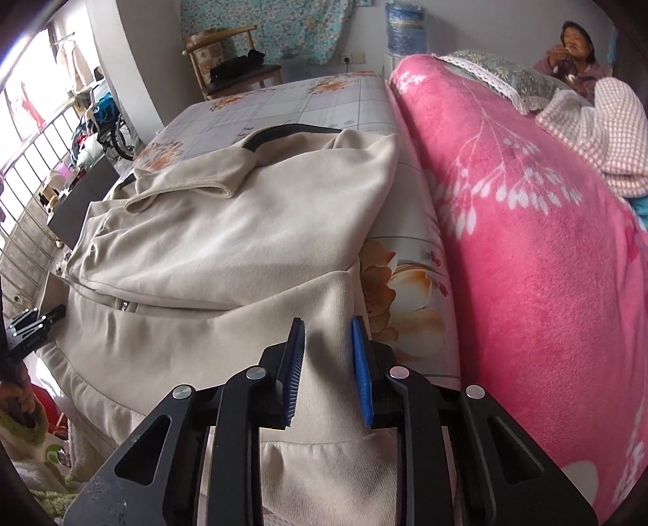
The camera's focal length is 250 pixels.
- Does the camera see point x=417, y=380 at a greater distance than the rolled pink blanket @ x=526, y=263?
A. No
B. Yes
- A
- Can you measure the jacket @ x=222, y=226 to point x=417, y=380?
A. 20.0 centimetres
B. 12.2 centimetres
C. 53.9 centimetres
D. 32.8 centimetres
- A
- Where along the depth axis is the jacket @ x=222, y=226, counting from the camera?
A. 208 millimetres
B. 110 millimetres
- A
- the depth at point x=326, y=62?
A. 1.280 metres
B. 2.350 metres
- A
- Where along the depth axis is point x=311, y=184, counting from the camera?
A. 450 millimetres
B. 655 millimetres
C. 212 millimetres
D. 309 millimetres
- C
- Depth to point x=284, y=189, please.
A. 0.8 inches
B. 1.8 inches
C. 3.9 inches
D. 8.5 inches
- D
